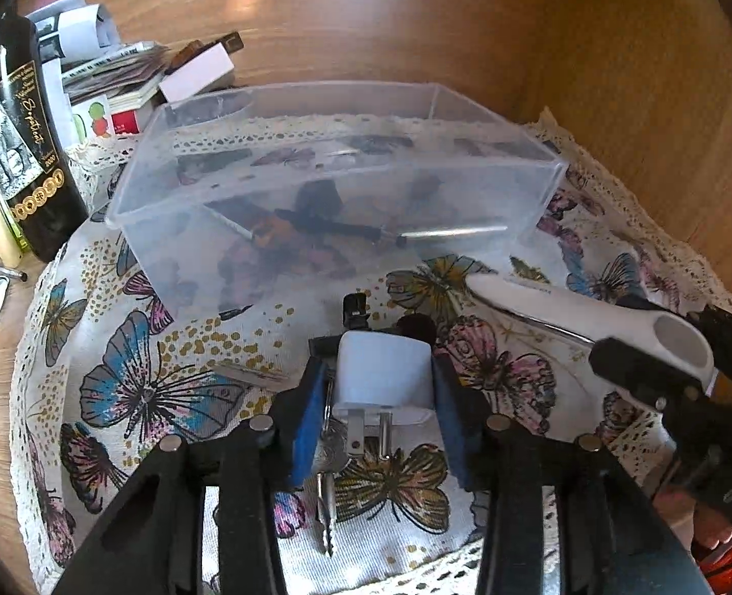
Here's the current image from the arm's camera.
Query: Camera distance of the butterfly cloth near 150,394 (centimetres)? Just the number.
Result: 12.0
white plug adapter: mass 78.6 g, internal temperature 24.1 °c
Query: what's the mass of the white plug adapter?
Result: its mass is 78.6 g.
Query: depth of the white plug adapter near 384,373
Give it in centimetres. Just the number.
Result: 10.7
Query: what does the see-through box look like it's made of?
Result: it looks like it's made of clear plastic.
Query: Find which of the spot at 266,275 and the spot at 613,192 lies farther from the camera.
Result: spot at 613,192
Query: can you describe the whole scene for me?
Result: a black gripper with blue pads is holding a white plug adapter above a butterfly-print cloth with lacy edges. behind it sits a clear plastic box with a few items visible through it, and a second black gripper on the right is by a white-handled object. a dark bottle and a pile of papers and books are at the upper left.
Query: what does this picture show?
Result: a robot gripper holding a white plug adapter over a butterfly-patterned cloth, with a clear plastic box behind it.
